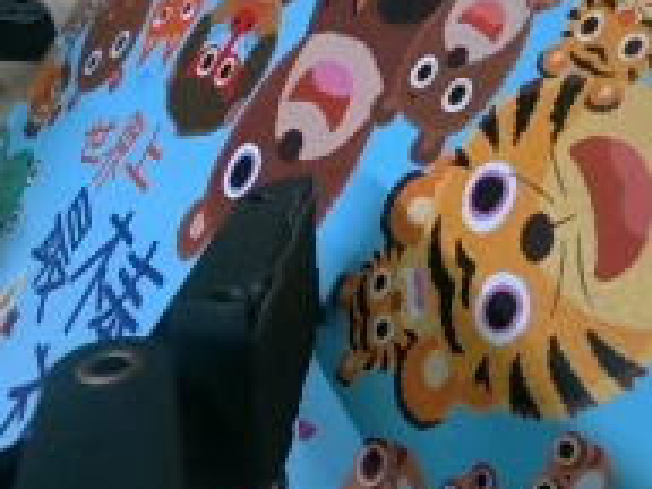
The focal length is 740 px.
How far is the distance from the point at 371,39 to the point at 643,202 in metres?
0.083

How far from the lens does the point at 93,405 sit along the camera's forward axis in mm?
66

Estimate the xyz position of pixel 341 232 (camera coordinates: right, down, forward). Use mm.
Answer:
(3, -2, 116)

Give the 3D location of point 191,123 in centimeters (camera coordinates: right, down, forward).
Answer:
(-3.2, -3.0, 18.5)

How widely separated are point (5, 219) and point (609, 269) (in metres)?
0.218

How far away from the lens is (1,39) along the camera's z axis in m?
0.272

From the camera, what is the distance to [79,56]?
255 mm

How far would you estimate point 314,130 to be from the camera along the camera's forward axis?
0.461 ft

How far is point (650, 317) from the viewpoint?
6.8 cm

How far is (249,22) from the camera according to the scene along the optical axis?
7.13 inches

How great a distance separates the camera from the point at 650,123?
0.242 feet

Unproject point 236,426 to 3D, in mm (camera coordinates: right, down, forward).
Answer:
(-8, 18, 75)

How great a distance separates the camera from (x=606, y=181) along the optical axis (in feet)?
0.249

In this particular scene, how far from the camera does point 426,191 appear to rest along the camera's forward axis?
0.096 metres
